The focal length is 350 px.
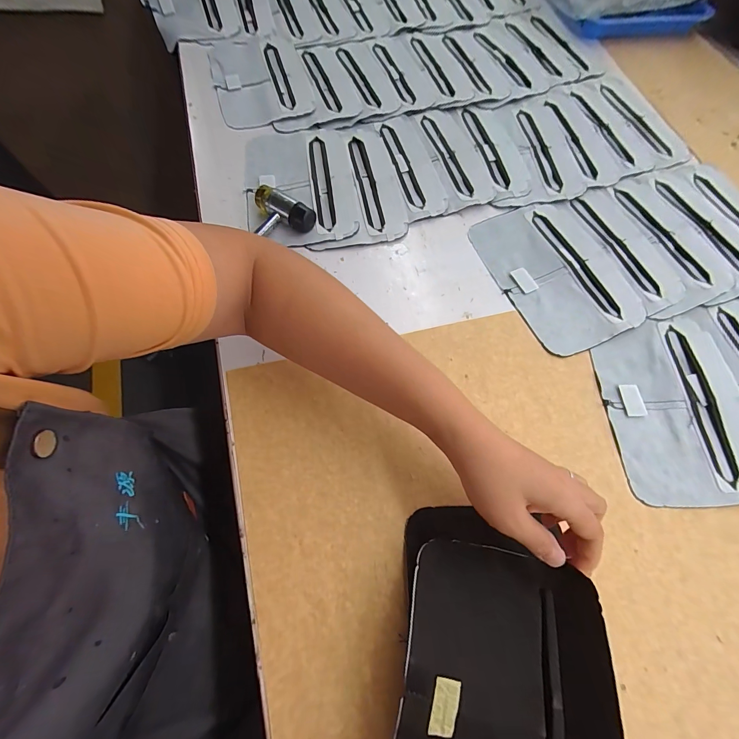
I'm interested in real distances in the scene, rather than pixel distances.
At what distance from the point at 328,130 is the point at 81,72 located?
63.5cm

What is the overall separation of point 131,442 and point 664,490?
43.9 cm

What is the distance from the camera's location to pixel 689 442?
0.316 meters

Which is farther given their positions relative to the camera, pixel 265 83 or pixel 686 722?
pixel 265 83

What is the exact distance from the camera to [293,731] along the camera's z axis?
22.9 cm

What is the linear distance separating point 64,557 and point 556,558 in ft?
0.966

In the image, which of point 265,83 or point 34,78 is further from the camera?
point 34,78

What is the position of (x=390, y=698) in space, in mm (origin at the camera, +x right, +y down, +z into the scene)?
(15, 237, 239)

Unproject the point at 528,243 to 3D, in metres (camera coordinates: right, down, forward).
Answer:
(0.189, -0.147, 0.410)

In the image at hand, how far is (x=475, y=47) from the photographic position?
56.8 centimetres

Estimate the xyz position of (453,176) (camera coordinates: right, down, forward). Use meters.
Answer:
(0.109, -0.248, 0.453)

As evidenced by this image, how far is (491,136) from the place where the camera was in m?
0.477

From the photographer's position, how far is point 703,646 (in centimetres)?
25.6

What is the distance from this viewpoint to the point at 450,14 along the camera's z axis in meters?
0.578

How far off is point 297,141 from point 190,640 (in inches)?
24.14

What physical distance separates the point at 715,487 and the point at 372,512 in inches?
12.12

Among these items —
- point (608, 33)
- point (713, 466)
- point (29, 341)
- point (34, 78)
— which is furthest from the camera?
point (34, 78)

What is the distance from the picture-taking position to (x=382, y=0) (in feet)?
1.948

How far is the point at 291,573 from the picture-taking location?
0.883 feet

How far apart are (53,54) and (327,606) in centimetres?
110.5

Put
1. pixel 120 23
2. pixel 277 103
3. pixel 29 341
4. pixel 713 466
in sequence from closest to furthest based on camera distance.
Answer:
pixel 29 341
pixel 713 466
pixel 277 103
pixel 120 23

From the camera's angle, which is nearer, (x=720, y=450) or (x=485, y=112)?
(x=720, y=450)

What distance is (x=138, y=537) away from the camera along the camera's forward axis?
0.771 feet
